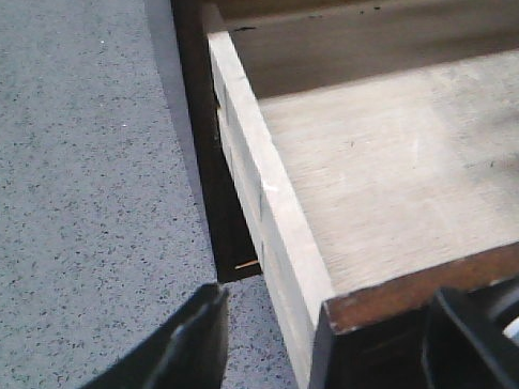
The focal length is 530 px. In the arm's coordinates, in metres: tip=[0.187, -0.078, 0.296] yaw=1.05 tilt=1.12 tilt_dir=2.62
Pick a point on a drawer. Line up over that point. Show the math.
Drawer: pixel (416, 162)
Where the gripper would land: (327, 347)
Gap right in the image ≈ 0.046 m
Gap up in the image ≈ 0.127 m
Image right, in the arm's axes = (cos(yaw), sin(yaw)) = (cos(1.05), sin(1.05)) = (0.498, 0.867)
Image up, in the arm's axes = (-sin(yaw), cos(yaw)) = (-0.867, 0.498)
Move = gap right · image right + gap up · image up = 0.046 · (0.498, 0.867) + 0.127 · (-0.867, 0.498) = (-0.087, 0.103) m
New position = tip + move = (0.187, -0.078) + (-0.087, 0.103) = (0.100, 0.025) m
Length of the move = √((-0.087)² + 0.103²) = 0.135 m
Lined up to begin with (within 0.02 m)? 0.135 ≥ 0.02, so no
